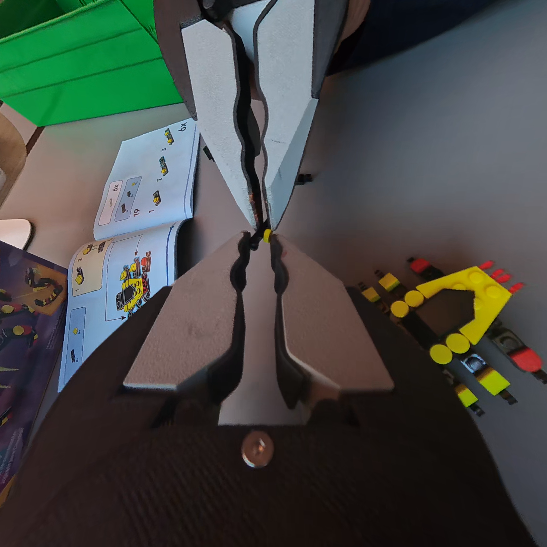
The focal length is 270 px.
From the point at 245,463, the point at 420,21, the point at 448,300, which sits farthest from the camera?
the point at 420,21

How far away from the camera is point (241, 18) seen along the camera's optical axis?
0.128 metres

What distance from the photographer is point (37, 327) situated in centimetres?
19.0

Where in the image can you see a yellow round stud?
(266, 235)

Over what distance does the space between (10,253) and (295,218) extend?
0.650 feet

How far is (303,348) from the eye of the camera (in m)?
0.075

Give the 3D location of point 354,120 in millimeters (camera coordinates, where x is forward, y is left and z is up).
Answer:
(216, -65, 125)

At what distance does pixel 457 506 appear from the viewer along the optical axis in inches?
1.83

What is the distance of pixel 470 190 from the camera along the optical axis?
0.556 feet

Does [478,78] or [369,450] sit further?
[478,78]

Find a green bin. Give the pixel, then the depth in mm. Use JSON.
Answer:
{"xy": [61, 54], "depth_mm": 253}

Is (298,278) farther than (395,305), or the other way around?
(395,305)

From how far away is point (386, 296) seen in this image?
0.158 m

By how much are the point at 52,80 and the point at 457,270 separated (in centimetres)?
43.9

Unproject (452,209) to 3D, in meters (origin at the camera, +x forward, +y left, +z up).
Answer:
(0.168, -0.109, 0.040)

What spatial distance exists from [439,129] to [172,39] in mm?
180

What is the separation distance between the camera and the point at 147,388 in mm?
64

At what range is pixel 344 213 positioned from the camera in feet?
0.612

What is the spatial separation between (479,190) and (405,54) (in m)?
0.152
